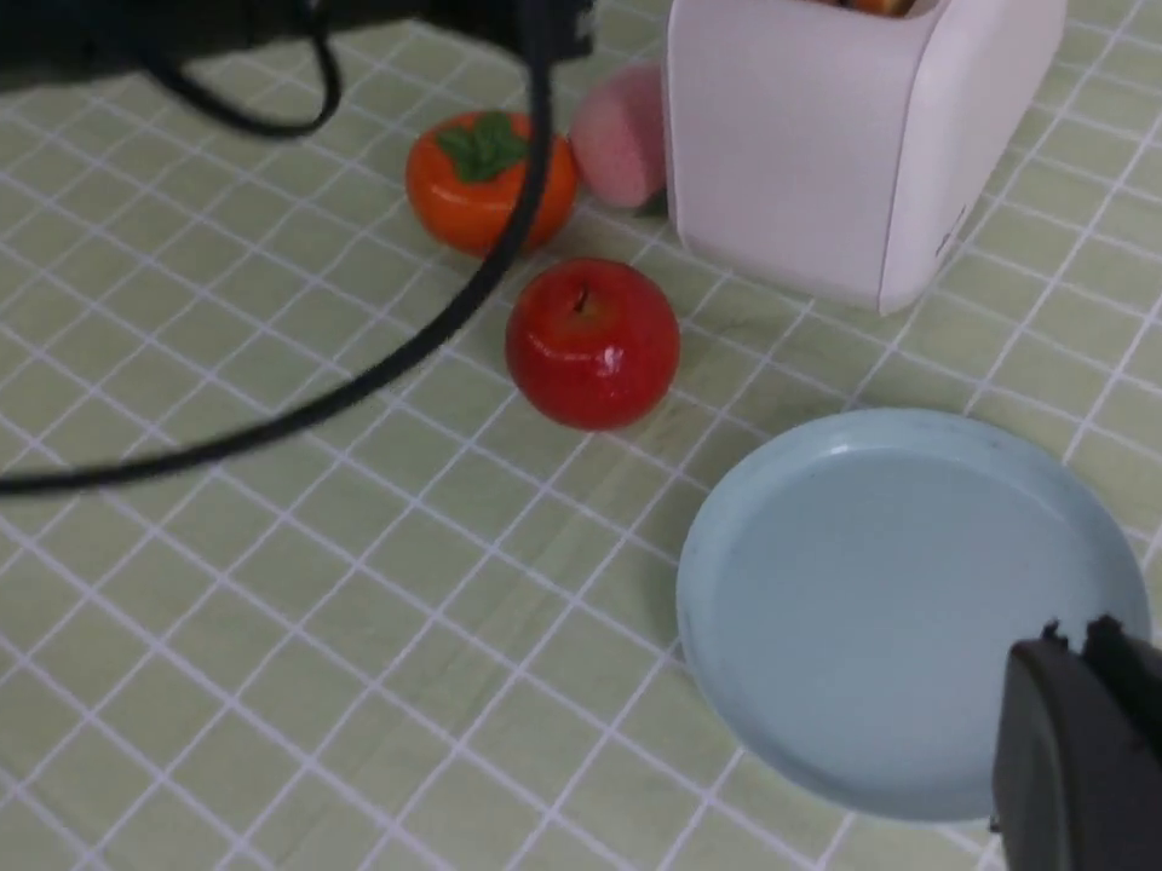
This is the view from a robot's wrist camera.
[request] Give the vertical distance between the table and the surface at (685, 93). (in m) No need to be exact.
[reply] It's 0.13m up.
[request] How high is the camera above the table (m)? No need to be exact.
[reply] The camera is at 0.43m.
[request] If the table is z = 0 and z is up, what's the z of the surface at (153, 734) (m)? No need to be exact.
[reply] Its height is 0.00m.
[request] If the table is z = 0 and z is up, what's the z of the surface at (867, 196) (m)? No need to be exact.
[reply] Its height is 0.10m.
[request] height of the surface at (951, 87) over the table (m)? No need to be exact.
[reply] It's 0.15m up.
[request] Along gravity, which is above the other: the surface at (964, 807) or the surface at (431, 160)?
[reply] The surface at (431, 160) is higher.
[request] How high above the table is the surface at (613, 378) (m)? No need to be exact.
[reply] It's 0.05m up.
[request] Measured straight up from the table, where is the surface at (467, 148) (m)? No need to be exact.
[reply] It's 0.06m up.
